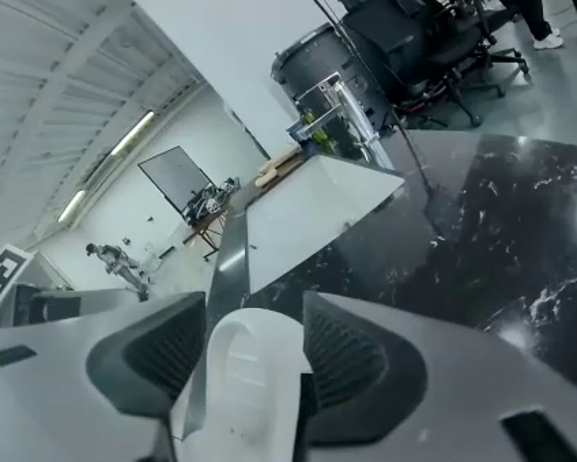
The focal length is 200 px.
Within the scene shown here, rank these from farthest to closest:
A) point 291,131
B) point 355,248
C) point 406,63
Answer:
point 406,63 → point 291,131 → point 355,248

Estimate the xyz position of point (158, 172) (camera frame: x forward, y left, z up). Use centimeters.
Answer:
(254.7, 190.4, 82.5)

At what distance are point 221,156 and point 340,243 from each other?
413.6 centimetres

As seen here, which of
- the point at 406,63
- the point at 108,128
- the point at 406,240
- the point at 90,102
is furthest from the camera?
the point at 108,128

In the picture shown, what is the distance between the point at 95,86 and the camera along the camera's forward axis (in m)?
1.545

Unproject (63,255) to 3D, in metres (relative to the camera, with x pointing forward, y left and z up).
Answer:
(3.426, 5.628, -0.941)

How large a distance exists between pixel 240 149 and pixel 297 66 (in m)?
2.964

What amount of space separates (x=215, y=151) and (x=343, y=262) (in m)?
4.183

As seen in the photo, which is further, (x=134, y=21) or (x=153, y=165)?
(x=153, y=165)

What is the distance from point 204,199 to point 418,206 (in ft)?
5.718

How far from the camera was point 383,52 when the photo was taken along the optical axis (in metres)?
1.090

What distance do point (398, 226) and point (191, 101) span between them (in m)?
4.507

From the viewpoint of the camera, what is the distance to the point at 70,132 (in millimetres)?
1815

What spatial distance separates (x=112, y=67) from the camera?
1.522m

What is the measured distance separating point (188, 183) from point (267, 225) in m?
3.001

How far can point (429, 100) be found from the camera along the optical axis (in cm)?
142.7

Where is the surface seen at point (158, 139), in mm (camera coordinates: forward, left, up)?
(3412, 2663, 1844)

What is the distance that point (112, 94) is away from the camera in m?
1.975

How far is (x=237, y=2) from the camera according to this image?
3.002 feet

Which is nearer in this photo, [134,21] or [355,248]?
[355,248]

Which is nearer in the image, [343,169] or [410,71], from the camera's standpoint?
[343,169]

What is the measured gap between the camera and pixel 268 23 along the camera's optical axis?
108.5cm

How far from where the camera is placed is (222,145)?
3765 millimetres
